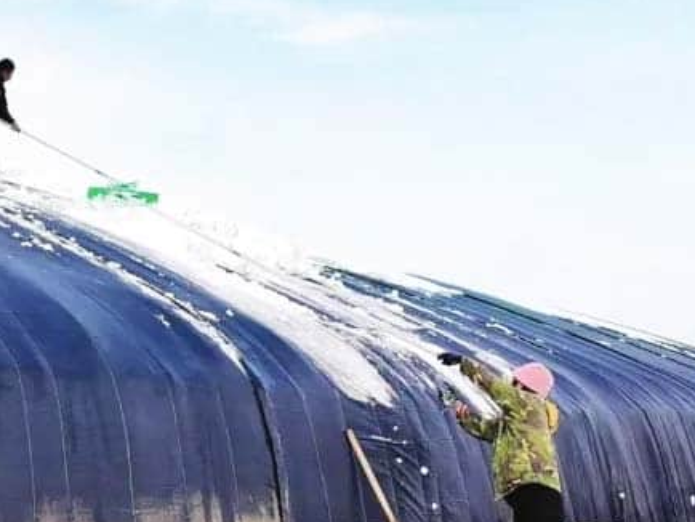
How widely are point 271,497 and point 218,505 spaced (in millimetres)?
387

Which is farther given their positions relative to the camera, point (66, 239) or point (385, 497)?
point (66, 239)

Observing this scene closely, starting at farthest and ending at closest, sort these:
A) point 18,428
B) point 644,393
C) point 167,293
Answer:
1. point 644,393
2. point 167,293
3. point 18,428

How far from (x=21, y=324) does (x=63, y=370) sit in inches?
15.1

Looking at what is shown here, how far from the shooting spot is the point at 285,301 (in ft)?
26.7

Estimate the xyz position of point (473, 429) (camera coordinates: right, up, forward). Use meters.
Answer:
(0.73, -0.98, 6.19)

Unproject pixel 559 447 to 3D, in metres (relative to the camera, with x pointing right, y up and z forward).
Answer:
(1.65, -1.45, 8.31)

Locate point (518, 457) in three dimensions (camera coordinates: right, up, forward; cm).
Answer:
(96, -110, 598)

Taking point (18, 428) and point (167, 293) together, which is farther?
point (167, 293)

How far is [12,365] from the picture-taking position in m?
4.75

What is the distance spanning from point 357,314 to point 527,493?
130 inches

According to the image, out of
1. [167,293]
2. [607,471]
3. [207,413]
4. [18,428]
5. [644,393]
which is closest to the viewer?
[18,428]

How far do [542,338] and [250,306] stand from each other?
536cm

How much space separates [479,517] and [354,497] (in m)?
1.20

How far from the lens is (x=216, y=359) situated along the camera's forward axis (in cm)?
586

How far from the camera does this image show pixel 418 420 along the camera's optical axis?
6796mm

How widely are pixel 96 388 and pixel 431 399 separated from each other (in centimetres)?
279

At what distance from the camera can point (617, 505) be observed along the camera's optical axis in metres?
8.86

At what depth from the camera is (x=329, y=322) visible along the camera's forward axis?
7.95 meters

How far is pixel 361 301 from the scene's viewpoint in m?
9.94

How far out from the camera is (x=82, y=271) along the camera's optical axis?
265 inches

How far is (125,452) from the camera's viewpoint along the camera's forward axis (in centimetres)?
494

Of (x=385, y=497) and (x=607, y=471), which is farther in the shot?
(x=607, y=471)
